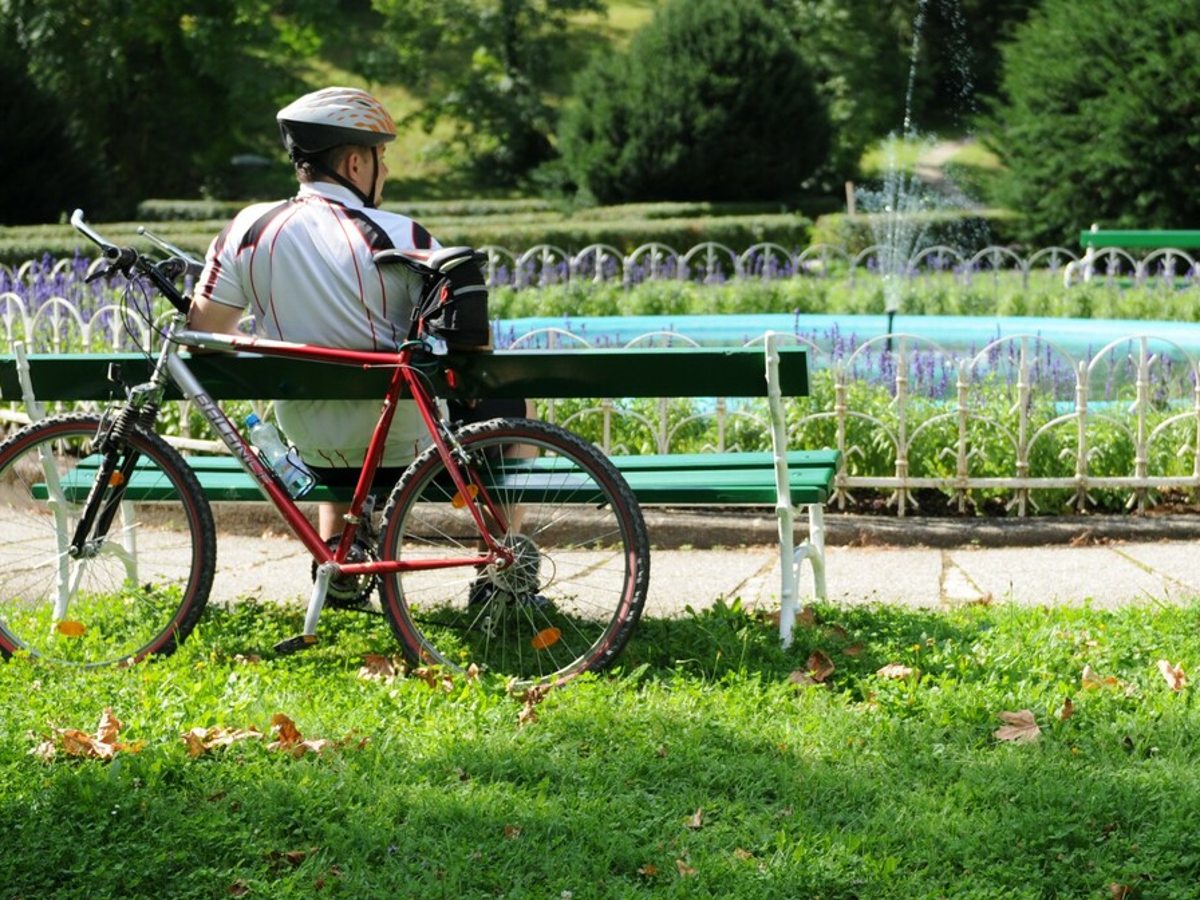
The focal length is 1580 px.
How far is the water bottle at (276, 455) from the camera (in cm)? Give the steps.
Edge pixels: (248, 415), (308, 492)
Real span ≈ 25.9 cm
Span in the image = √((308 − 248)² + (492 − 415)²) = 98 px
Distance = focal length × real span ÷ span in the image = 1580 × 25.9 ÷ 98 = 417.6 cm
